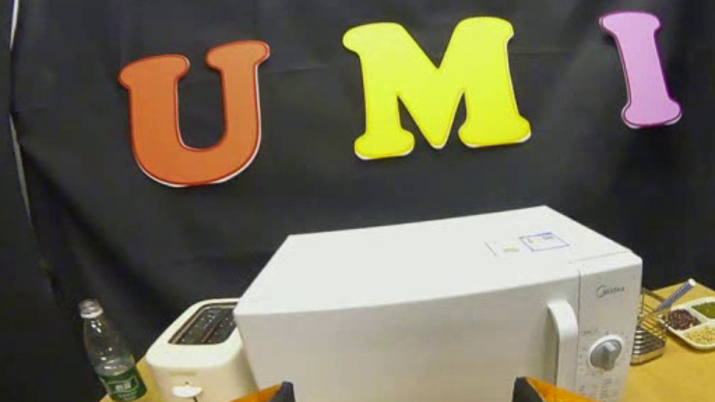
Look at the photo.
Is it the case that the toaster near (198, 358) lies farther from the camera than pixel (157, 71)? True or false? False.
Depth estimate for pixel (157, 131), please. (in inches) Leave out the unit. 30.4
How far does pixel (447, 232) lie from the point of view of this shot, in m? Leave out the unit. 0.541
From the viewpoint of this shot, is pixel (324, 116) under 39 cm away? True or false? False.
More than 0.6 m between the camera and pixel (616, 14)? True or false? True.
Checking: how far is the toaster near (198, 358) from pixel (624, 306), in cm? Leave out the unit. 44.2
